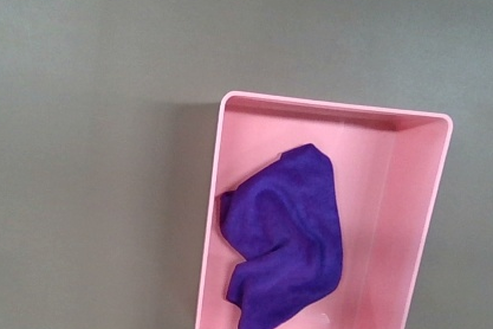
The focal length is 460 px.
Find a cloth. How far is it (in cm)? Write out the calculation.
Position in the image: (279, 219)
Edges: (274, 163), (288, 318)
Size in the image = √((288 - 274)² + (318 - 163)²) = 156 px
Real size ≈ 20.5 cm
Distance from the camera = focal length × real size / size in the image = 460 × 20.5 / 156 = 60.4 cm
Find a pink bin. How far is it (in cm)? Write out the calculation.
Position in the image: (387, 152)
Edges: (206, 233), (420, 257)
Size in the image = √((420 - 206)² + (257 - 233)²) = 215 px
Real size ≈ 24.7 cm
Distance from the camera = focal length × real size / size in the image = 460 × 24.7 / 215 = 52.8 cm
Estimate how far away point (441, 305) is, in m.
0.625
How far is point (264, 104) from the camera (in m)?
0.514
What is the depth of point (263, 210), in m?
0.549
